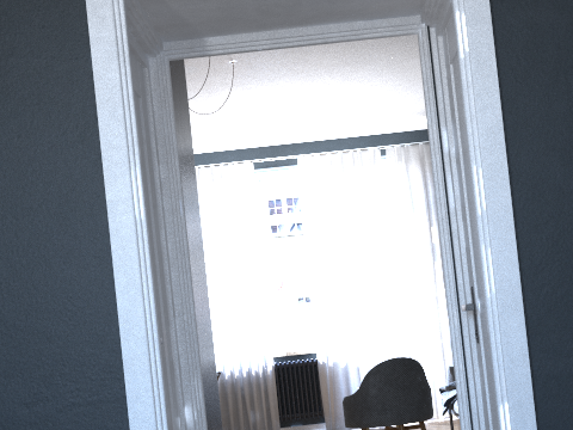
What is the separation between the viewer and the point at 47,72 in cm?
319

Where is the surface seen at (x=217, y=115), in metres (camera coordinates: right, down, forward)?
(-0.60, -0.87, 9.40)

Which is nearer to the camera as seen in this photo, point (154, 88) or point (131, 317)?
point (131, 317)

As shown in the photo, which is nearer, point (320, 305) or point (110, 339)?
point (110, 339)

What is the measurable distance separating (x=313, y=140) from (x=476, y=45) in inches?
306

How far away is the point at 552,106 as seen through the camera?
3.13m

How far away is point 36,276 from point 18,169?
0.32 meters

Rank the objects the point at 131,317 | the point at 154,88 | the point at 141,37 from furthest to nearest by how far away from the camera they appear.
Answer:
the point at 154,88, the point at 141,37, the point at 131,317

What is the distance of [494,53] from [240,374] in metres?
7.76

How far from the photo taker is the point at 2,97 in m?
3.19

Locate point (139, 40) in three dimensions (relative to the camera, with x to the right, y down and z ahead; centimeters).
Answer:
(-52, -62, 386)

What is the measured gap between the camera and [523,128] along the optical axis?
3124 mm

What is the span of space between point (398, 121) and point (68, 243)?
7.70m

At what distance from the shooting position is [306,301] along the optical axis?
35.9ft

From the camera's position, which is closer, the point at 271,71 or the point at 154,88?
the point at 154,88

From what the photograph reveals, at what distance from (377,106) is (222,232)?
6.85 ft

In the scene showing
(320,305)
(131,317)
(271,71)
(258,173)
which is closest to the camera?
(131,317)

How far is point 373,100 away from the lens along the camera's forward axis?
946 cm

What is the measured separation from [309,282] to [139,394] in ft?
24.8

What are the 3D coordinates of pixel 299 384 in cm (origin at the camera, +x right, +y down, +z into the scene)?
(13, 172, 1066)

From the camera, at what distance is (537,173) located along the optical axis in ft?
10.2

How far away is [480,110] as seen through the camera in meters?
3.10

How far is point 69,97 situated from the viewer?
10.4 feet
